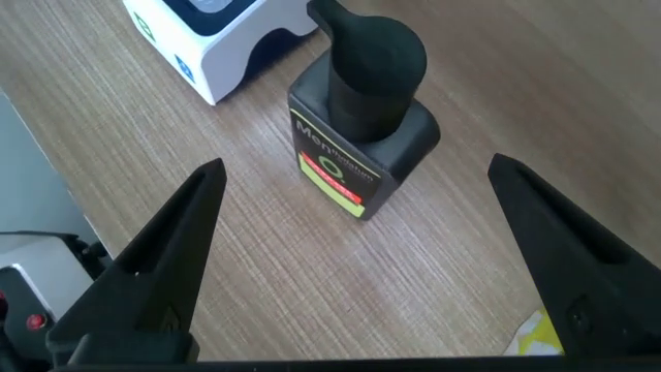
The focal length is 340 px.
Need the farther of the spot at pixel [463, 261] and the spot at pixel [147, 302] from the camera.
the spot at pixel [463, 261]

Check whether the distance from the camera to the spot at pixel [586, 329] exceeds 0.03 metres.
yes

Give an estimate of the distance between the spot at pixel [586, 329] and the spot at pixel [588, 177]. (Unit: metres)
0.22 metres

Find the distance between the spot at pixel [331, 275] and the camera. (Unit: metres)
0.23 metres

